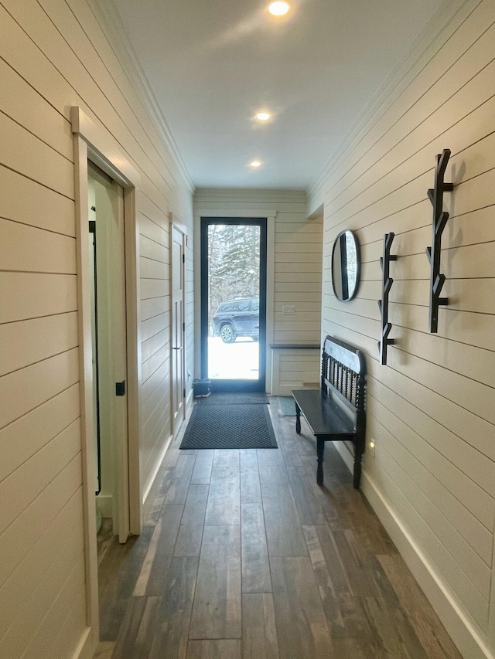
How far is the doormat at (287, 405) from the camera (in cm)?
492.2
